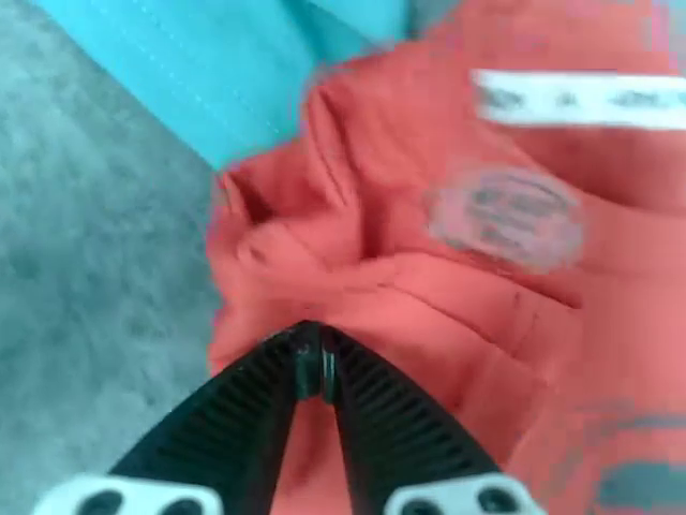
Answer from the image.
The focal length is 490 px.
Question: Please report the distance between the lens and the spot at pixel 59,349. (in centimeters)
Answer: 13.5 centimeters

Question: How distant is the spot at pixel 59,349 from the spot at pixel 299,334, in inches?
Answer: 2.7 inches

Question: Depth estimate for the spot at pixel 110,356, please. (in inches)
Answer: 5.4 inches

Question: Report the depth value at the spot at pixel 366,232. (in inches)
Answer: 5.0 inches

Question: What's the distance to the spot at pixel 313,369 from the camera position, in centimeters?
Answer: 12.1 centimeters

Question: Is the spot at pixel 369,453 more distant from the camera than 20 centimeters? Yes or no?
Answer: No

